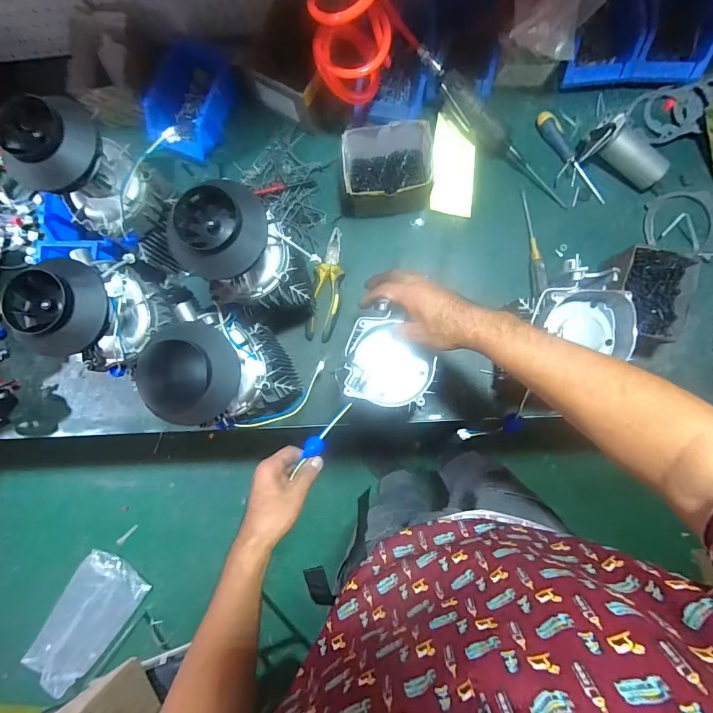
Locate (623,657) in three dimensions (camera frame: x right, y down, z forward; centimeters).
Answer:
(12.9, 14.6, 18.8)

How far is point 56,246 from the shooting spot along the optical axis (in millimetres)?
690

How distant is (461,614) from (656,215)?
73.9 cm

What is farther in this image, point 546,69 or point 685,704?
point 546,69

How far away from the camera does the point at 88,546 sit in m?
1.505

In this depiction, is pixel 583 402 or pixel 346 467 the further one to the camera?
pixel 346 467

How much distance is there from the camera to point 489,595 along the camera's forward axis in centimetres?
27.3

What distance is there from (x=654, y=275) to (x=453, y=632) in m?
0.627

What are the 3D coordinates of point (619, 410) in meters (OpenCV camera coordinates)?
(0.217, 0.044, 0.321)

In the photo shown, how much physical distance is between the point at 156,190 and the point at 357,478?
117.3cm

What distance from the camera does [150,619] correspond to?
1.397 metres

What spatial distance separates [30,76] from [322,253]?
0.745 m

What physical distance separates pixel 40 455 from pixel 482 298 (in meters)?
1.575

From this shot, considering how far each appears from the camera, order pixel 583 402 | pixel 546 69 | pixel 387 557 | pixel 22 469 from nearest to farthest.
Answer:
pixel 583 402 < pixel 387 557 < pixel 546 69 < pixel 22 469

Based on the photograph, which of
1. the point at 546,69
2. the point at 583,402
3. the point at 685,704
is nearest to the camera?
the point at 685,704

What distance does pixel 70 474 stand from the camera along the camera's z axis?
1424 mm

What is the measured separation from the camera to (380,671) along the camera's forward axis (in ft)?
0.808

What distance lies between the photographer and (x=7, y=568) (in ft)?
5.008

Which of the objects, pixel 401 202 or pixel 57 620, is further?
pixel 57 620

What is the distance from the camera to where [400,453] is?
56.35 inches

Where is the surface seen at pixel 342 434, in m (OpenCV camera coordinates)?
(-0.053, 0.298, 1.475)

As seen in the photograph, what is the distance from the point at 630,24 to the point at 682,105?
0.161 m

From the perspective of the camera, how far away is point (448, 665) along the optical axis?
0.222 m
